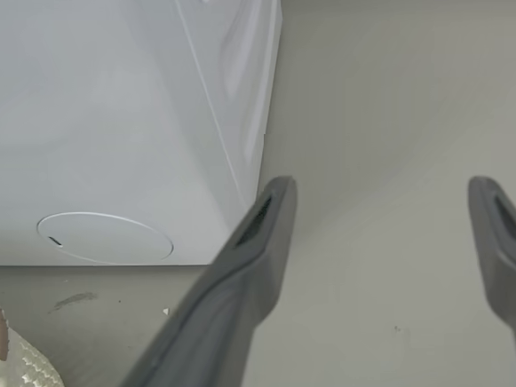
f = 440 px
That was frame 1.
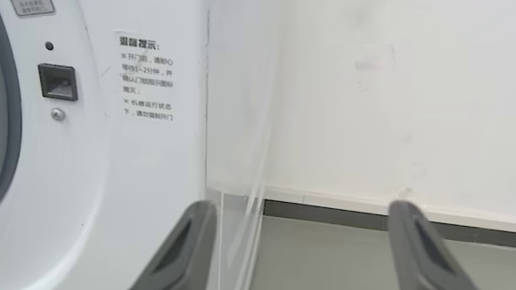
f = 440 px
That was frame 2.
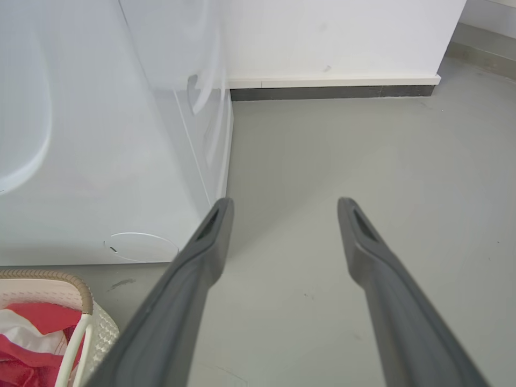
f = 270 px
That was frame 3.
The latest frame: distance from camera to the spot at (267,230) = 576 mm.
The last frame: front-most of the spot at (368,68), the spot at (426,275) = The spot at (426,275).
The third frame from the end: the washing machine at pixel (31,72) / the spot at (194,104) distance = 97 mm.
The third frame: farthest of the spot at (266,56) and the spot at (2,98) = The spot at (266,56).
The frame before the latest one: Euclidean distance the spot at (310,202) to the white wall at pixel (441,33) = 438 mm.
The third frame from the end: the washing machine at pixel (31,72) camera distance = 290 mm.
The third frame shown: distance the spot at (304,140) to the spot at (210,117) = 343 mm.
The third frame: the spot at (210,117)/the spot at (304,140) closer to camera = The spot at (210,117).
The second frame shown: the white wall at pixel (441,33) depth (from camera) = 813 mm.
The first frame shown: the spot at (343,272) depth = 496 mm.
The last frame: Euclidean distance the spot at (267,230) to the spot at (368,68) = 629 mm.
